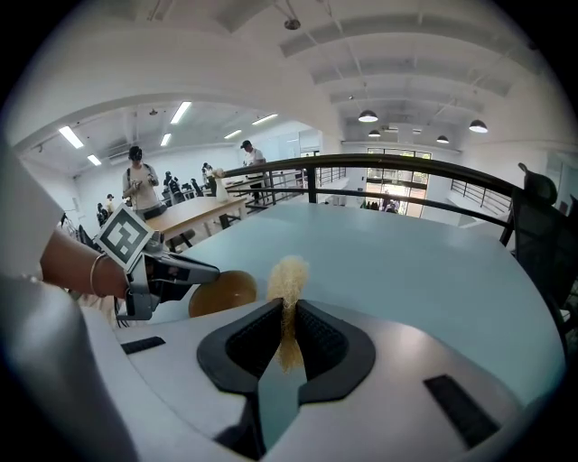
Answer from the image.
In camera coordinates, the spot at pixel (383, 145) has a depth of 449.6 cm.
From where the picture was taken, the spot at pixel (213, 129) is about 383.7 cm away.
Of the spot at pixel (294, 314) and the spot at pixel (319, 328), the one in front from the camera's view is the spot at pixel (319, 328).
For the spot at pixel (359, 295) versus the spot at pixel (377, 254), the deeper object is the spot at pixel (377, 254).
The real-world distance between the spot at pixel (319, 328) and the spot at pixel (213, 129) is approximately 601.8 cm.
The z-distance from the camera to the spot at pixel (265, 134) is 461.8 cm.
